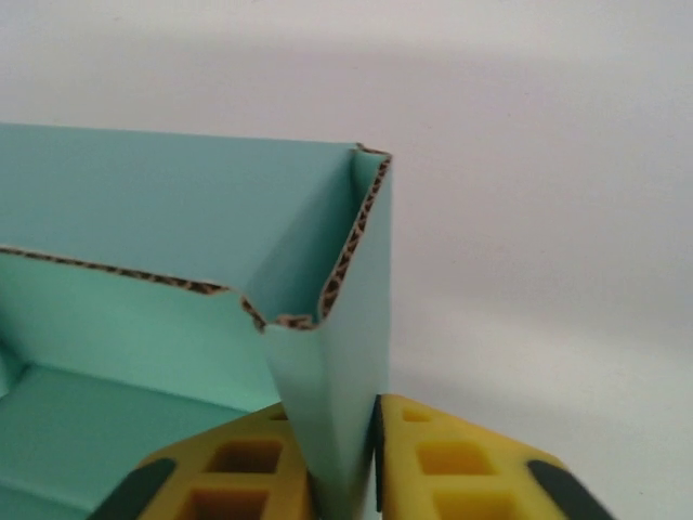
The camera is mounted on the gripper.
The depth at the surface at [406, 308] is 185 mm.
The surface at [428, 168] is at a depth of 195 mm.
The distance between the camera and the surface at [396, 35] comes out to 210 mm.
Along the optical axis, the surface at [481, 365] is offset behind the surface at [505, 498] by 119 mm.
The Euclidean distance from the surface at [523, 260] to the surface at [396, 35] measures 127 mm.
